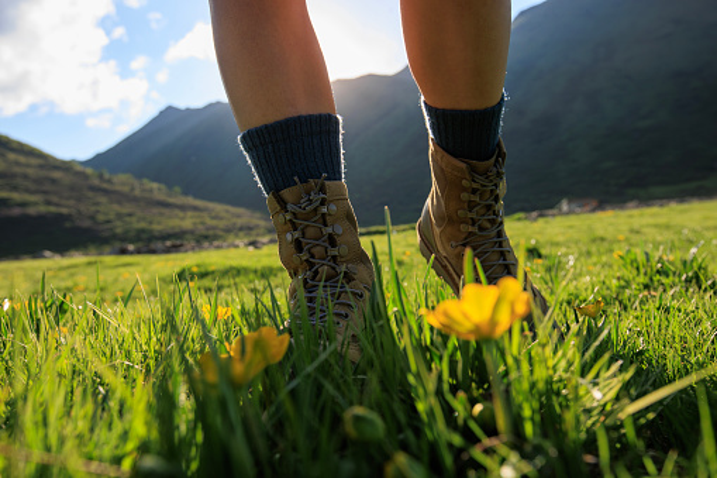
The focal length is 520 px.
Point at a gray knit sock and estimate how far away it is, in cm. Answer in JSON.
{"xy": [295, 151], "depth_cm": 52.9}
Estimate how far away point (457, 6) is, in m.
0.526
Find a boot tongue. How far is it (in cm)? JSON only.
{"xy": [310, 217], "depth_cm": 52.6}
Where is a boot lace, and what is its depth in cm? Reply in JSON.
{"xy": [326, 268], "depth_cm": 50.6}
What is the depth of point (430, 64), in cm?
56.0
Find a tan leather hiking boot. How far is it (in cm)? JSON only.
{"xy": [324, 257], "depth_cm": 52.3}
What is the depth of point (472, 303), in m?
0.275
